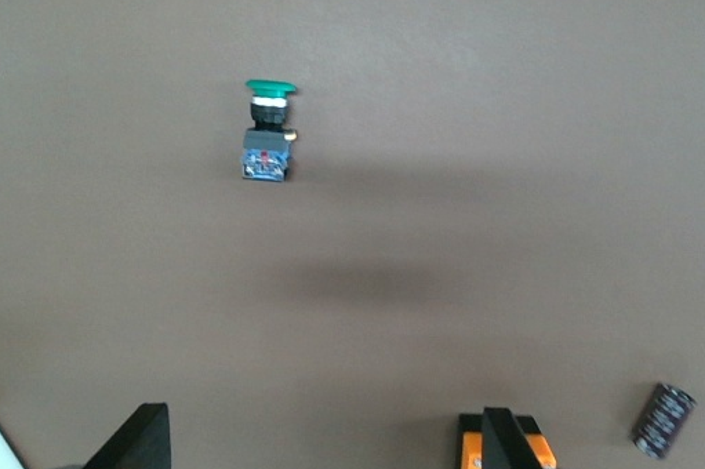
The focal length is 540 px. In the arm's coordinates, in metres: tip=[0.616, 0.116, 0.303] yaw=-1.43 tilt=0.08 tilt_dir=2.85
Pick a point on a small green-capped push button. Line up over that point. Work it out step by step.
Small green-capped push button: pixel (266, 87)
Going straight down, the gripper lands at: (362, 230)
Error right in the image: about -0.070 m
Error up in the image: about 0.118 m
Image right, in the arm's axes = (cos(yaw), sin(yaw)) = (cos(-1.43), sin(-1.43)) = (0.140, -0.990)
Image up, in the arm's axes = (-sin(yaw), cos(yaw)) = (0.990, 0.140)
Move = error right * image right + error up * image up = -0.070 * (0.140, -0.990) + 0.118 * (0.990, 0.140) = (0.107, 0.086) m
Goal = tip + move = (0.616, 0.116) + (0.107, 0.086) = (0.723, 0.202) m
Distance to move = sqrt(0.107^2 + 0.086^2) = 0.137 m
Lined up to begin with (within 0.02 m)? 0.137 >= 0.02, so no
